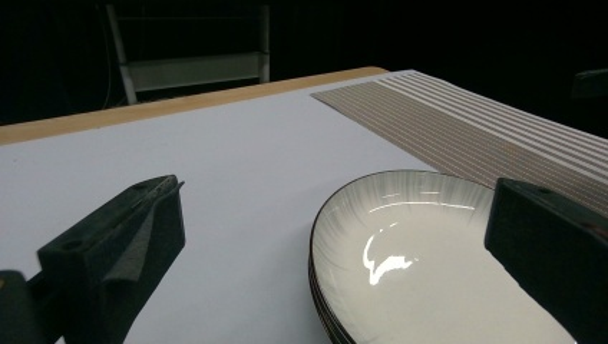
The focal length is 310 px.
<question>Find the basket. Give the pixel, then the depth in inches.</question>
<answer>I don't see any basket in this image.</answer>
